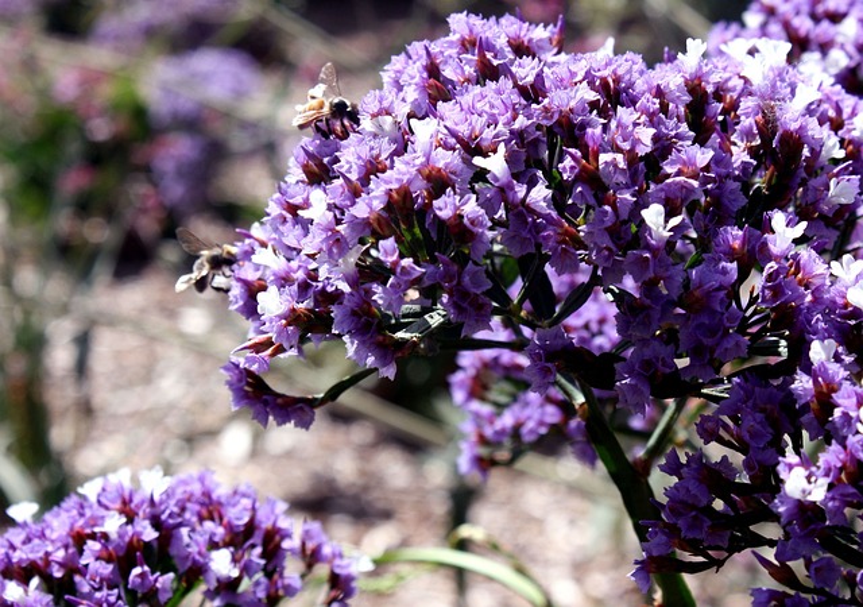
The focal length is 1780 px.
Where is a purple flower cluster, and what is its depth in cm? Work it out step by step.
Location: (201, 85)
Endpoints: (150, 107), (256, 62)
Size in the image = √((256 − 150)² + (107 − 62)²) = 115 px
Physical size ≈ 9.0 cm
Distance from the camera = focal length × physical size ÷ size in the image = 1780 × 9.0 ÷ 115 = 139.3 cm
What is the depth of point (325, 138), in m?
0.585
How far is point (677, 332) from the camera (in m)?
0.550
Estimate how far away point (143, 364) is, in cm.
122.3
